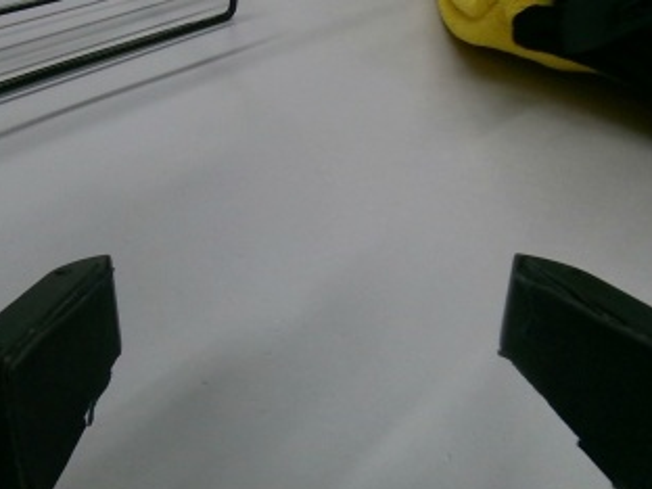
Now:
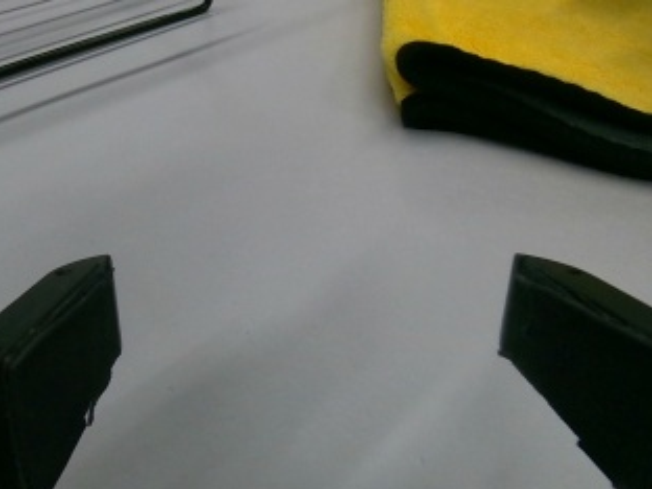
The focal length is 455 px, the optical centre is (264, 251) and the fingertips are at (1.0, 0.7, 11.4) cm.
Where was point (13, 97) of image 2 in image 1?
[32, 105]
